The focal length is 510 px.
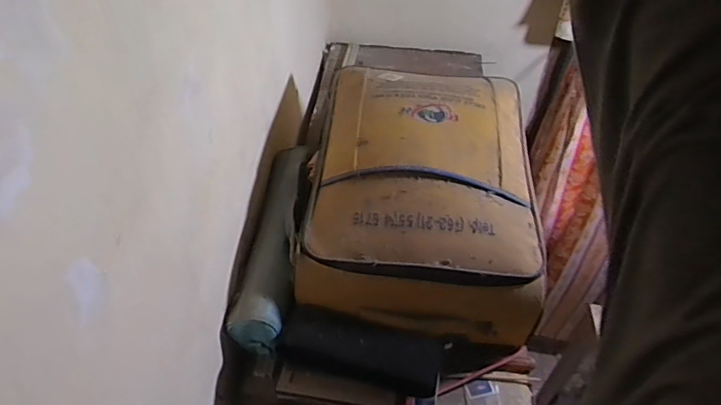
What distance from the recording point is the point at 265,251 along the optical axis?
90.1cm

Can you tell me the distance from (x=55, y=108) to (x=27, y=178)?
0.06 m

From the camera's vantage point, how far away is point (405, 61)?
1733mm

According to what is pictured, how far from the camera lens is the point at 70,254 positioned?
0.41 m

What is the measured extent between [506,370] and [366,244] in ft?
1.19

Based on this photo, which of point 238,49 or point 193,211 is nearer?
point 193,211

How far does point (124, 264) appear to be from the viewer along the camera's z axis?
506mm

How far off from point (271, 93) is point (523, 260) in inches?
23.06

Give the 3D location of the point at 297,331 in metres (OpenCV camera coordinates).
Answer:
(-0.104, 0.215, 0.848)

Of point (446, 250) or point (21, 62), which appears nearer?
point (21, 62)

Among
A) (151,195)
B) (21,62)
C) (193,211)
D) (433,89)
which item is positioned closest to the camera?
(21,62)

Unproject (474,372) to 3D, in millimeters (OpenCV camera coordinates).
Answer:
(205, 307, 918)

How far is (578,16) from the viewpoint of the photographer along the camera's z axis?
0.26m

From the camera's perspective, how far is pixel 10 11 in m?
0.33

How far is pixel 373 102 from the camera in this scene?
0.98 m

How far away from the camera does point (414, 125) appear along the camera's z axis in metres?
0.93

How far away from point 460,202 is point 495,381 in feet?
1.09

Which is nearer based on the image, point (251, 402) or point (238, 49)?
point (238, 49)

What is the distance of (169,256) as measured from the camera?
616 mm

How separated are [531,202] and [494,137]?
14.0cm

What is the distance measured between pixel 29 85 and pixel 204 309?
0.48 metres

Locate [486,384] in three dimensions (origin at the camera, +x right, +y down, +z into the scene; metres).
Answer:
(0.224, 0.324, 0.906)

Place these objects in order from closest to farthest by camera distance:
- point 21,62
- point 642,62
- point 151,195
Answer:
point 642,62, point 21,62, point 151,195
